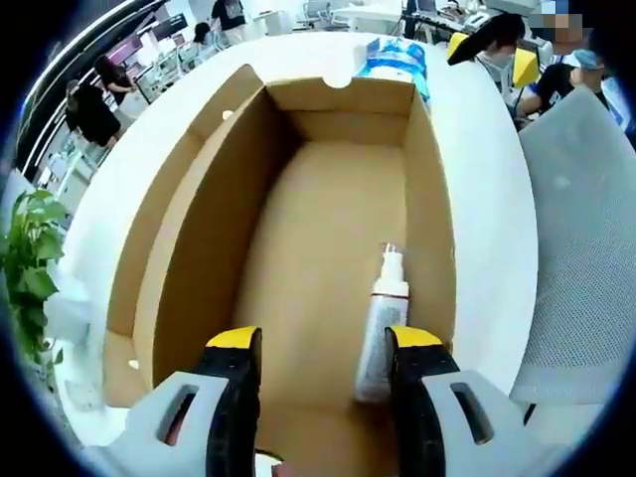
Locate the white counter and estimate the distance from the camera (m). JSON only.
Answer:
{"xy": [492, 209], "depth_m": 0.184}

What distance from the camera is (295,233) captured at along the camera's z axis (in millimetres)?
195

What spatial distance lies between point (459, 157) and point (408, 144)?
0.088m

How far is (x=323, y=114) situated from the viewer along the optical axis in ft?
0.653

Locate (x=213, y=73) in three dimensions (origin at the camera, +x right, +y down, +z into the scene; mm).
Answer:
(-380, -553, 465)

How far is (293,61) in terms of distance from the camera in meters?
0.386

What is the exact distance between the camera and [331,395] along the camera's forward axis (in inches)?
5.35

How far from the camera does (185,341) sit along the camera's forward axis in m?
0.108

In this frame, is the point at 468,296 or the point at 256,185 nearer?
the point at 468,296

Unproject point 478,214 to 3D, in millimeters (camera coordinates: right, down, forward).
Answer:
(167, -25, 184)

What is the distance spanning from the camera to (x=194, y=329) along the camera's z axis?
119 mm

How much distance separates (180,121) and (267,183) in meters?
0.362

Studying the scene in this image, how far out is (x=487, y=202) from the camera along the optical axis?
0.188m

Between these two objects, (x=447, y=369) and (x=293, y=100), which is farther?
(x=293, y=100)

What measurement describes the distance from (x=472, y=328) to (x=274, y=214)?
222mm

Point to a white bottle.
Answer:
[381, 323]

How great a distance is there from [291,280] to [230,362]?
112mm

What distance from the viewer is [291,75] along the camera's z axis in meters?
0.343

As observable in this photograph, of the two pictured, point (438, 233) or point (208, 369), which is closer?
point (208, 369)
